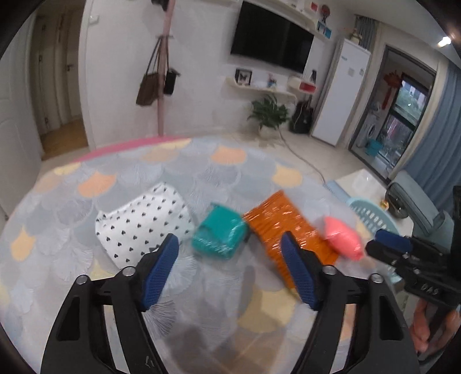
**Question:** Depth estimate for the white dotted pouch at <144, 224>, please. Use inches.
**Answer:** It's 5.6 in away.

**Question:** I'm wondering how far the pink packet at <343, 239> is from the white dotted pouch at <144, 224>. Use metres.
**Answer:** Estimated: 0.195 m.

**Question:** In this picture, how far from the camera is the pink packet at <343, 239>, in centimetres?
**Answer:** Roughly 15.3 cm.

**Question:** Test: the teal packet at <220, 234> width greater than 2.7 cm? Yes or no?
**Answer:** yes

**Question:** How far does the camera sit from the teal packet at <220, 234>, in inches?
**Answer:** I'd say 5.7 in.

